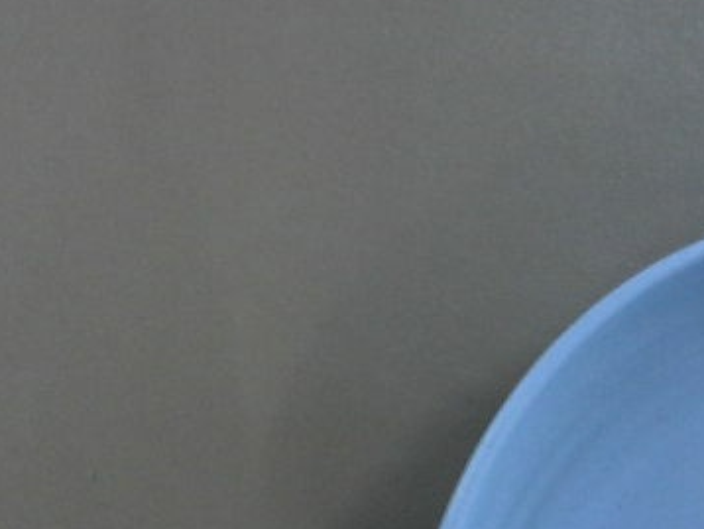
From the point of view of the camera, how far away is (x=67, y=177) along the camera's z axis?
17.4 centimetres

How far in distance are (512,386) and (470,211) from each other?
0.123 feet

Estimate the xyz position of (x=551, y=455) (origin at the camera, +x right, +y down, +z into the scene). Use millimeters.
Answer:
(39, 37, 176)

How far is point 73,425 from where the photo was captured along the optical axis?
0.169 metres

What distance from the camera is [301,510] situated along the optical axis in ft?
0.575

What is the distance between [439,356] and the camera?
18.6cm

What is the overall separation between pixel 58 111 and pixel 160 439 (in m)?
0.066

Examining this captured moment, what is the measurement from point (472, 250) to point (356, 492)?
0.055 meters

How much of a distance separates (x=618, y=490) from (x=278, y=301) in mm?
78

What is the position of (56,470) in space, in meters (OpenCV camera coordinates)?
(-0.055, 0.038, 0.167)

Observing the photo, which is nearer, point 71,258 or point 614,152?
point 71,258

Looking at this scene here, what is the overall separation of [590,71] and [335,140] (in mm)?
61

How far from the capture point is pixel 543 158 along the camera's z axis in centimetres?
19.8

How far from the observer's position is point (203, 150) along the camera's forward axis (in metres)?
0.180

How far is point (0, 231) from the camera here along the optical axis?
0.170 m

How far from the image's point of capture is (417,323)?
0.609 feet

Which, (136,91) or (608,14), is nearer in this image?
(136,91)

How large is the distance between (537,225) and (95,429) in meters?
0.099

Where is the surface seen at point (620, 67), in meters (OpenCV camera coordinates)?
(0.059, -0.044, 0.205)

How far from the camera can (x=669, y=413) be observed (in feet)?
0.614

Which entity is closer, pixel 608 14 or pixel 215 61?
pixel 215 61
